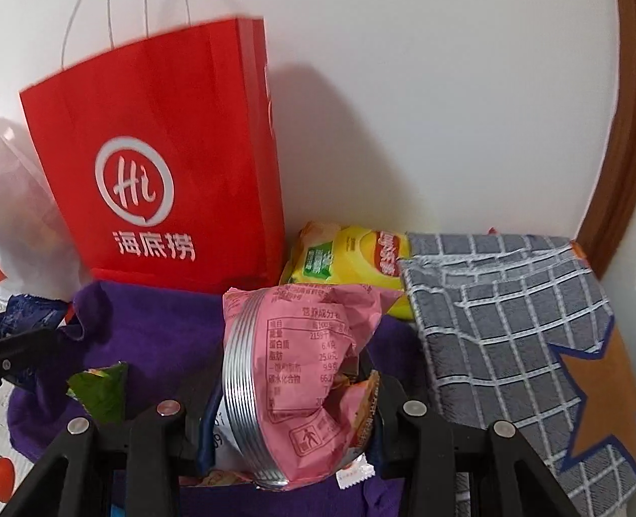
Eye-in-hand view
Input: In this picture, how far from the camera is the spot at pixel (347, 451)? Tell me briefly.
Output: 7.5 cm from the camera.
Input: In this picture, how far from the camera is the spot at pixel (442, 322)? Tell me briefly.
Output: 23.4 cm from the camera.
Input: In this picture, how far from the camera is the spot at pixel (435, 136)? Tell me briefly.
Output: 31.0 cm from the camera.
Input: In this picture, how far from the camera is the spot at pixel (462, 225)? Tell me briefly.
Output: 37.6 cm from the camera.
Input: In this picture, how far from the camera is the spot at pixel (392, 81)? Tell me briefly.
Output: 27.7 cm from the camera.
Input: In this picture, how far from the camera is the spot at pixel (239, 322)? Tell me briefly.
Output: 8.9 cm from the camera.
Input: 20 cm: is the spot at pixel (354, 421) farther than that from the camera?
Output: No.
